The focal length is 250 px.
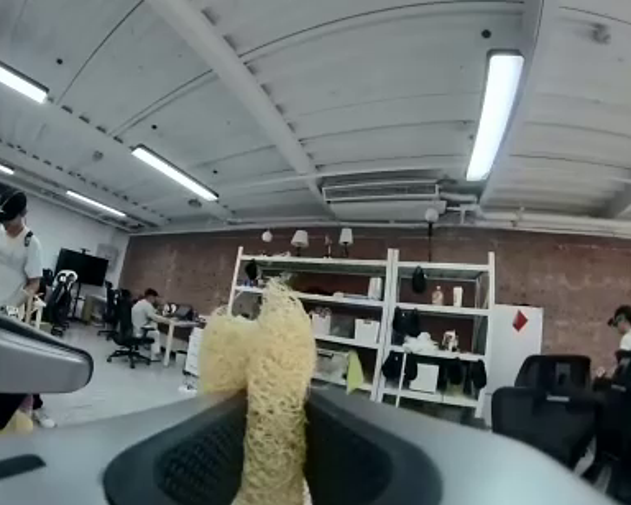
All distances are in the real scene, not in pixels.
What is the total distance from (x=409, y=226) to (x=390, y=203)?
52.4 centimetres

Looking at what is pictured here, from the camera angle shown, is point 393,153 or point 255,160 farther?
point 255,160

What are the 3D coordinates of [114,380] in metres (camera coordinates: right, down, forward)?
(-2.324, 1.499, 2.086)

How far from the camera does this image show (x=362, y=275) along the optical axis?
10.248 feet

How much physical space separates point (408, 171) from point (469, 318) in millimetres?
1740

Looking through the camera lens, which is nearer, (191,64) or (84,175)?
(191,64)

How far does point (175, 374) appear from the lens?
2.924 meters

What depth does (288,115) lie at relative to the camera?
204.6 centimetres

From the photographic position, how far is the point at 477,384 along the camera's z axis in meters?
1.859

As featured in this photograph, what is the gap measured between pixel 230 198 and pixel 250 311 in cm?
181.0

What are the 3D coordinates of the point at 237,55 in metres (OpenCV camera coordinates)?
(-0.503, -1.408, 1.439)

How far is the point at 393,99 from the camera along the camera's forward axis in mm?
1752

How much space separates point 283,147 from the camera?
7.275ft

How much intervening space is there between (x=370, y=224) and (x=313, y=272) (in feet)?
3.237

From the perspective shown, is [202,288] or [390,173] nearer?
[390,173]

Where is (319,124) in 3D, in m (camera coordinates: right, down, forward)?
(0.057, -1.162, 2.127)

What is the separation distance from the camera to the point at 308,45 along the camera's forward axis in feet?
4.544

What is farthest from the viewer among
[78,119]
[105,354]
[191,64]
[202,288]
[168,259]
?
[168,259]

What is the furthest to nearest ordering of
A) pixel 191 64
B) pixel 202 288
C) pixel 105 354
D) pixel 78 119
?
pixel 202 288 > pixel 105 354 > pixel 78 119 > pixel 191 64

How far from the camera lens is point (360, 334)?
94.33 inches

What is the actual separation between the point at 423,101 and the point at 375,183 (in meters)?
1.015

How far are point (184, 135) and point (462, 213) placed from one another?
3.162 meters

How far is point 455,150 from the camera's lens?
7.097ft
